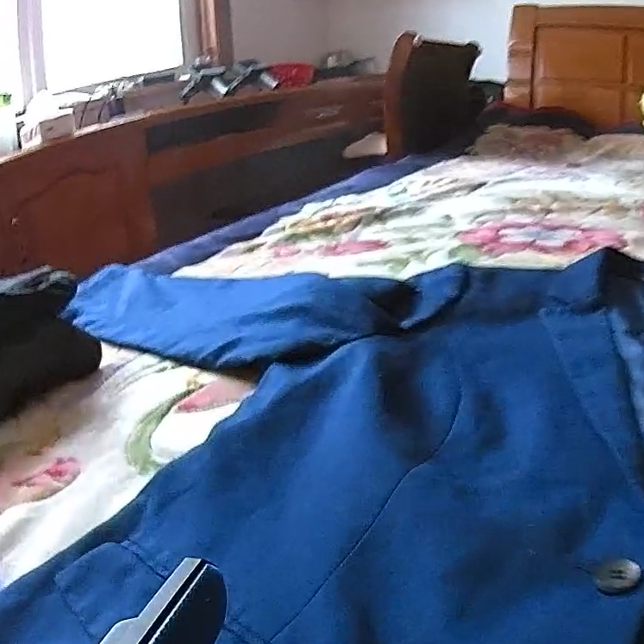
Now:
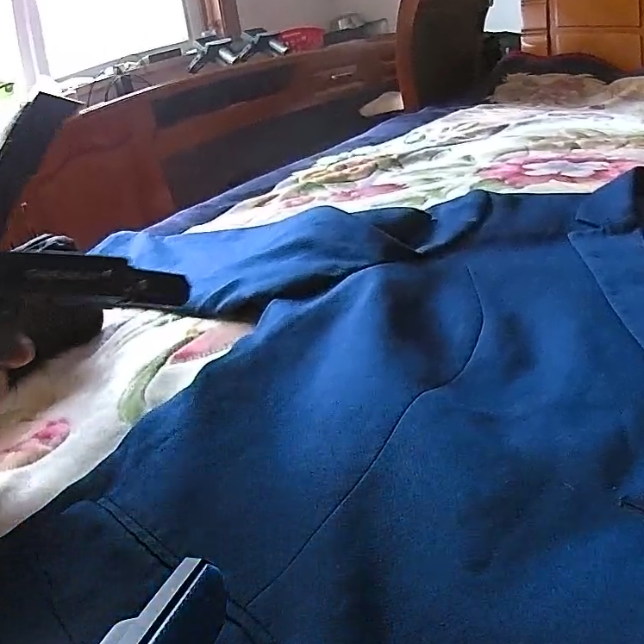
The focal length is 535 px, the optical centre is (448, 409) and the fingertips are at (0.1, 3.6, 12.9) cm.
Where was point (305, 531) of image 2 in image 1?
[315, 580]
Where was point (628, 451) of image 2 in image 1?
[581, 523]
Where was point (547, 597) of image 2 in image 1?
[514, 639]
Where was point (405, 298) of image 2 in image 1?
[393, 372]
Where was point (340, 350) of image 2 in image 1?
[338, 419]
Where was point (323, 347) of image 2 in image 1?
[323, 416]
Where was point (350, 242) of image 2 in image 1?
[344, 313]
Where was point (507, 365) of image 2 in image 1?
[482, 441]
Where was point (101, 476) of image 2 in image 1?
[124, 520]
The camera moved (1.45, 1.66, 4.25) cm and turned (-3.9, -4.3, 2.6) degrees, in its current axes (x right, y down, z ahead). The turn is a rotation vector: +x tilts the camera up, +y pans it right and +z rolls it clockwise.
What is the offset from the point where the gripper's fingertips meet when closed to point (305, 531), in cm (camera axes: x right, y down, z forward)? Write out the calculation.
Match in image 1: (315, 580)
Lens distortion: small
Without the rotation = (315, 580) rotated by (3.9, 4.3, -2.6) degrees = (366, 543)
Parallax in x = 366 - 305 = 61 px
Pixels from centre = 366 - 448 = -82 px
Depth = (focal length * move right - pixels from centre * move ahead) / parallax = (535 * 1.45 - (-82) * 4.25) / 61 = (775.75 - (-348.5)) / 61 = 1124.25 / 61 = 18.4 cm
Right of the camera ~ -5.2 cm
Down from the camera ~ 4.4 cm
From the fingertips = (right, down, depth) - fingertips = (-5.2, 4.4, 18.4) - (0.1, 3.6, 12.9) = (-5.3, 0.8, 5.5) cm
Between the fingers? no
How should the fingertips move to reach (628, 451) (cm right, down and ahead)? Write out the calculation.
Match in image 1: (581, 523)
Lens distortion: too large to triangulate
Depth by eye ~ 19.2 cm
Right of the camera ~ 6.7 cm
Down from the camera ~ 1.6 cm
From the fingertips = (right, down, depth) - fingertips = (6.7, 1.6, 19.2) - (0.1, 3.6, 12.9) = (6.6, -2.0, 6.3) cm
Between the fingers? no
